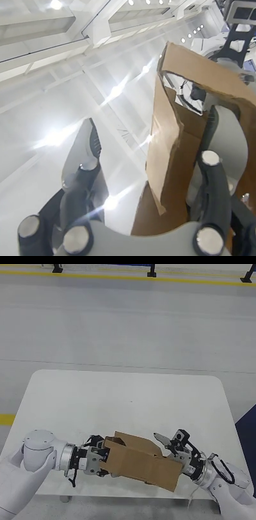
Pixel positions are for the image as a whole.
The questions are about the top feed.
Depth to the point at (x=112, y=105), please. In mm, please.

4609 mm

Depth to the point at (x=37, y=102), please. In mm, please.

3656 mm

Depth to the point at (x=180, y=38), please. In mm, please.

6906 mm

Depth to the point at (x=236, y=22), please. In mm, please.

194 mm

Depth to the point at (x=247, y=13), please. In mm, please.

179 mm

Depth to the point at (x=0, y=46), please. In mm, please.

3237 mm

